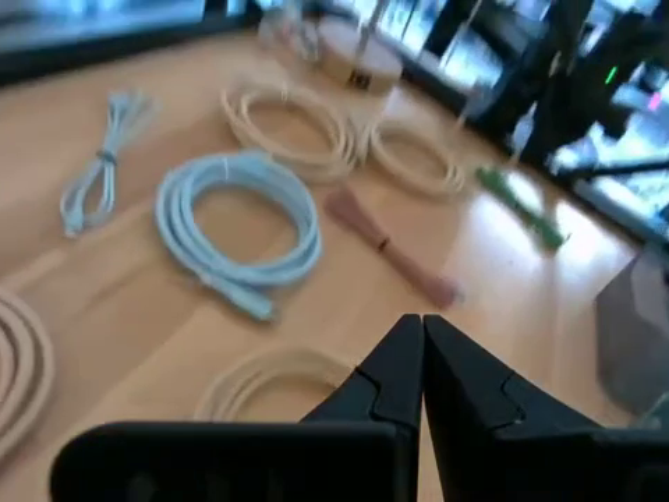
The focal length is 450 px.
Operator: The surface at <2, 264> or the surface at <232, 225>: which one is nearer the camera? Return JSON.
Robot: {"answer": "surface at <2, 264>"}
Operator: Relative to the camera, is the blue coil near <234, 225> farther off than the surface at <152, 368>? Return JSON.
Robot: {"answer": true}
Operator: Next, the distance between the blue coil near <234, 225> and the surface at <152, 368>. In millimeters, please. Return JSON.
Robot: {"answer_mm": 141}
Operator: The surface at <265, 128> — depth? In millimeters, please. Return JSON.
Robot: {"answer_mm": 496}
